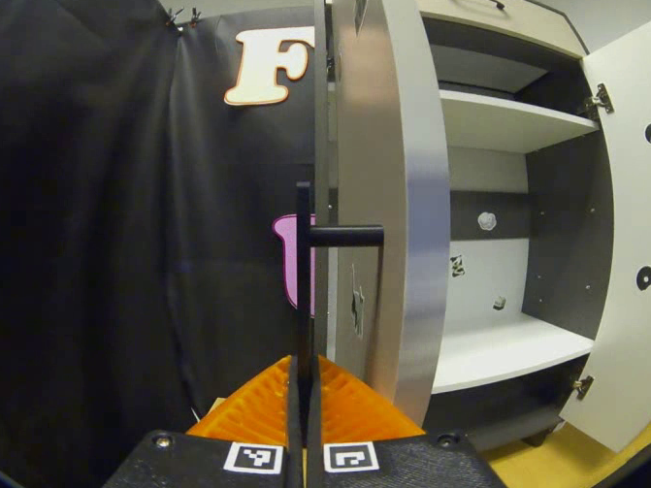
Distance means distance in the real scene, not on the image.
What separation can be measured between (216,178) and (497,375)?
2.464ft

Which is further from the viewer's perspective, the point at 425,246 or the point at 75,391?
the point at 75,391

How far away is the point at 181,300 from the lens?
0.74 m

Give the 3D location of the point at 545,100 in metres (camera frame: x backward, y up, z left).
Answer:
(-0.473, 0.334, -0.485)

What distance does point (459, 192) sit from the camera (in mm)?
619

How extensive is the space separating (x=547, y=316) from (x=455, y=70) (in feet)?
2.09

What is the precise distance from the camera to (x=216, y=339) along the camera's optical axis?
0.77 metres

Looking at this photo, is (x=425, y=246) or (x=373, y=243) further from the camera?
(x=373, y=243)

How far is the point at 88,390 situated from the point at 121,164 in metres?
0.52

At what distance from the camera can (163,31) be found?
563 millimetres

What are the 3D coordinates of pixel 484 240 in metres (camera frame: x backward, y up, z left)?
(-0.636, 0.004, -0.360)

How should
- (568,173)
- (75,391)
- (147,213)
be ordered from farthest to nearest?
(147,213), (568,173), (75,391)

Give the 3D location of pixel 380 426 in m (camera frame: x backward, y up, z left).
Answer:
(-0.085, -0.068, -0.019)

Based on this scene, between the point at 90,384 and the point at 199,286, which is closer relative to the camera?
the point at 90,384

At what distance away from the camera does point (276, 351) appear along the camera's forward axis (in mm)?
787

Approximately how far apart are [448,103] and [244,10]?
80.7cm

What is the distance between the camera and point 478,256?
2.107 ft

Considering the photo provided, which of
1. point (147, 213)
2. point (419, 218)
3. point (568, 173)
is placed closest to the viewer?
point (419, 218)

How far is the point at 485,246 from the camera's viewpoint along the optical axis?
639 millimetres

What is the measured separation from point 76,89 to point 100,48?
12.1 centimetres

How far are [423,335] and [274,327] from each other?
2.379 ft

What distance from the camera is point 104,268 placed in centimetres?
48.4

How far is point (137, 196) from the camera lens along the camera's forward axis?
59.7 cm
